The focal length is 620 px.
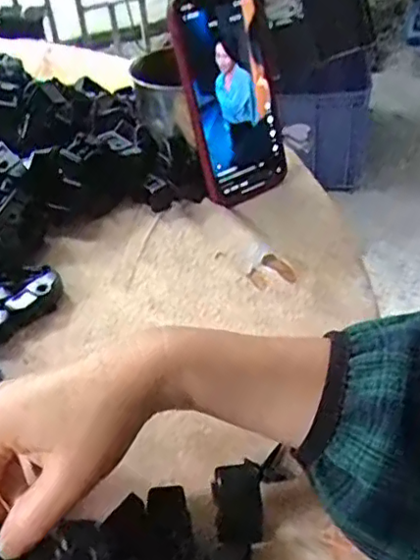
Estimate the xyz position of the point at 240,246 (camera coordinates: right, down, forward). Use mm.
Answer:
(23, -26, 475)

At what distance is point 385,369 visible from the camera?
0.284 meters

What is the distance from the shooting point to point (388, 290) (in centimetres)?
167.3

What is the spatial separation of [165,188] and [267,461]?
0.896 feet

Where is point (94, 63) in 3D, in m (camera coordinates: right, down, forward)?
(-0.143, -0.267, 0.779)

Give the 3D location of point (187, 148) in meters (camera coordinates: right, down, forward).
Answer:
(-0.019, -0.110, 0.527)

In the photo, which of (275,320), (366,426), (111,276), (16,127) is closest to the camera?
(366,426)

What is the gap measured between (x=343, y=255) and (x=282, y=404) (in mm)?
195

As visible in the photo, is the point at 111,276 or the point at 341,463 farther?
the point at 111,276

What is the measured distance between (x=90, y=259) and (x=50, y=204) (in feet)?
0.219

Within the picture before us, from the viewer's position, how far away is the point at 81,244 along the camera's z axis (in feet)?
1.631

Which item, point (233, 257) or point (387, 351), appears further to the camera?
point (233, 257)

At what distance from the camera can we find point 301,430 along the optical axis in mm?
298

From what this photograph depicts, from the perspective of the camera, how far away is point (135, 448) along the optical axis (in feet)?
1.130

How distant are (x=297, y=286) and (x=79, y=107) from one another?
0.889 feet

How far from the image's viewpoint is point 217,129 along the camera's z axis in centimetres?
50.5

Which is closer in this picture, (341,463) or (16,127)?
(341,463)

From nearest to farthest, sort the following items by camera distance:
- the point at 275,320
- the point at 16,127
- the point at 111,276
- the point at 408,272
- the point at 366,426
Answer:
the point at 366,426 → the point at 275,320 → the point at 111,276 → the point at 16,127 → the point at 408,272

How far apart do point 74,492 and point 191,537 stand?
0.208ft

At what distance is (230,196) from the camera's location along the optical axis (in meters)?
0.525

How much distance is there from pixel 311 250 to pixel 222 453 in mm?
188

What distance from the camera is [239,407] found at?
29.2 centimetres

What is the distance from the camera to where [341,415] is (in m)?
0.287
